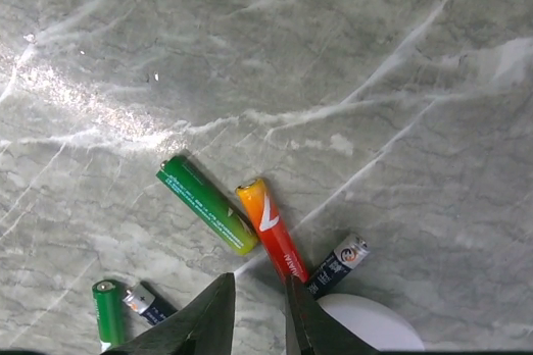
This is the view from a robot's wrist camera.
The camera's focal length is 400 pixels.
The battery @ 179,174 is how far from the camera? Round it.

14 cm

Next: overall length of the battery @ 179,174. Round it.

4 cm

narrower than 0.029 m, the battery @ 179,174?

Yes

